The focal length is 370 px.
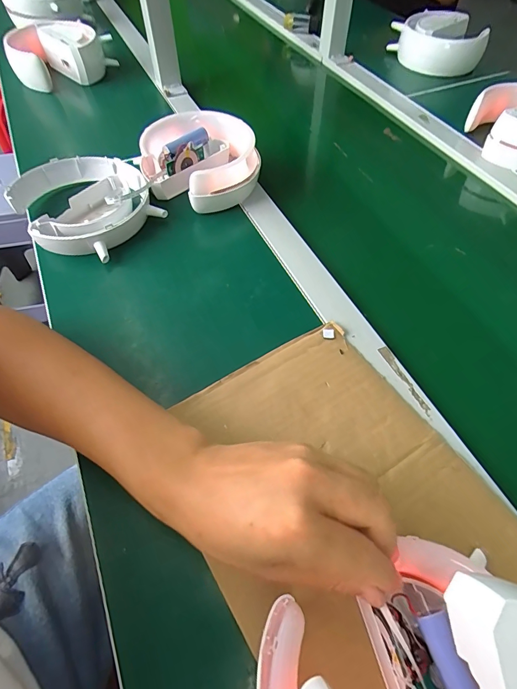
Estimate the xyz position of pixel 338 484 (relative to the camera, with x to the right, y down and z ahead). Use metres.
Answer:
(0.042, 0.073, 0.194)

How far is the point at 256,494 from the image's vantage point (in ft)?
0.63

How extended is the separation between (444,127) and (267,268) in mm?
451

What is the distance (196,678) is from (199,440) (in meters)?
0.24

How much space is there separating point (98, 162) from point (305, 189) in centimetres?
63.6

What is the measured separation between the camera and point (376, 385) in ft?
1.07

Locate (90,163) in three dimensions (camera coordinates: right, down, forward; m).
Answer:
(-0.214, -0.231, 0.474)

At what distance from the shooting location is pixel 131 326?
368mm

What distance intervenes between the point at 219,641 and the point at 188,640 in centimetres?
2.7

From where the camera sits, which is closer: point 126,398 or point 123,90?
point 126,398

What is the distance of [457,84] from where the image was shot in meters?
0.70

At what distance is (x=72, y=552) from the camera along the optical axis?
384 mm

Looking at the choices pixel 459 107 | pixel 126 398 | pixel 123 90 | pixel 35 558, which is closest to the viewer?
pixel 126 398

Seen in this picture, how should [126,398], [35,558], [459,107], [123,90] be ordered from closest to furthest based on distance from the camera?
[126,398] < [35,558] < [123,90] < [459,107]

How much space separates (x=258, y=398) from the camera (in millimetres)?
320

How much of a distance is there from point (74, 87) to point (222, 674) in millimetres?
888

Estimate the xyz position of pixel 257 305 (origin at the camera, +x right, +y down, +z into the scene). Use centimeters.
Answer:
(-0.1, -4.0, 38.6)

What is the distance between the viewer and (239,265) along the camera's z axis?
413mm

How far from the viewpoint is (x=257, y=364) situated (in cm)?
33.9

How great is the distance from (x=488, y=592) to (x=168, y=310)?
0.32 metres

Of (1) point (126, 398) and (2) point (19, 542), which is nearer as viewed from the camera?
(1) point (126, 398)

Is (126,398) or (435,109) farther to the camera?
(435,109)

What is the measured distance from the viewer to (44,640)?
1.081 ft
